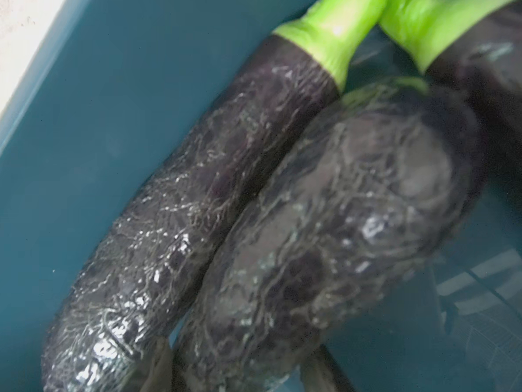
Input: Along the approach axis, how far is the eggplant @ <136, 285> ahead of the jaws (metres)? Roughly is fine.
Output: 0.01 meters
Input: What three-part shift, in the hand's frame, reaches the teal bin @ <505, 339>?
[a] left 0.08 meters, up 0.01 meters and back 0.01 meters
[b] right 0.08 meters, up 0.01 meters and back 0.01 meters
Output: b
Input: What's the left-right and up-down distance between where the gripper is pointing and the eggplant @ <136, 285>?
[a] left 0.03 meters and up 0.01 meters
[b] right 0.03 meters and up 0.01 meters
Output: a
